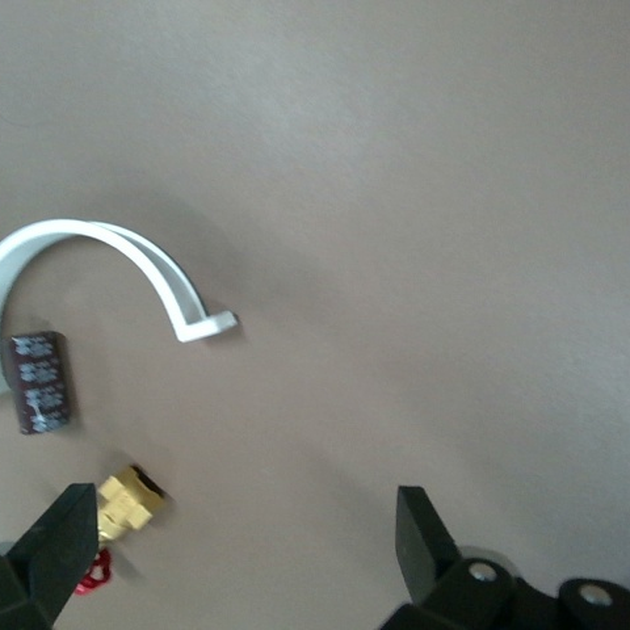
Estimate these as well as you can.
Q1. If a hook dragged the brass valve horizontally until it lined up with the picture's centre, would it move left or right?
A1. right

Q2. Would the NumPy slice img[:, :img.shape[1] // 2] include the brass valve?
A2. yes

Q3. Should someone who says the dark maroon capacitor appears right of the gripper in the wrist camera view be corrected?
A3. yes

